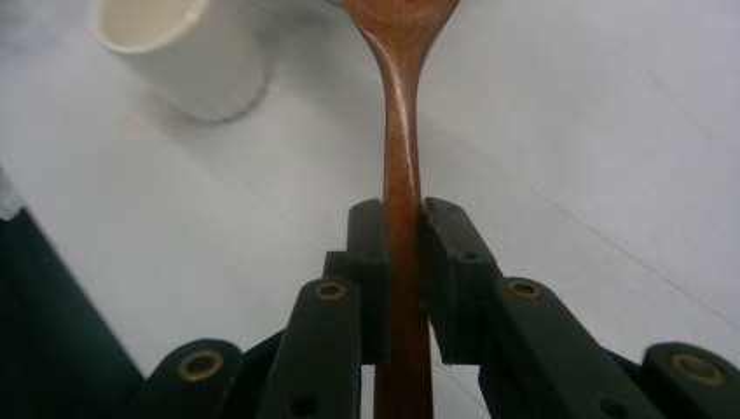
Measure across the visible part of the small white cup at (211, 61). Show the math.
Actual size ≈ 7.4 cm
Opposite edges: (119, 61), (266, 61)
Apparent size = 266 - 119 = 147 px
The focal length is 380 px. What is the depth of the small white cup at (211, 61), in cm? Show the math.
Depth = focal length · actual size / apparent size = 380 · 7.4 / 147 = 19.1 cm
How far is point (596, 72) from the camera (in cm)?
19.8
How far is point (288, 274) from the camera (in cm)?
19.8
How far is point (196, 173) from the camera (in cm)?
22.7
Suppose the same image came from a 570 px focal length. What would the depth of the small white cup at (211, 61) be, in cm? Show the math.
Depth = focal length · actual size / apparent size = 570 · 7.4 / 147 = 28.7 cm
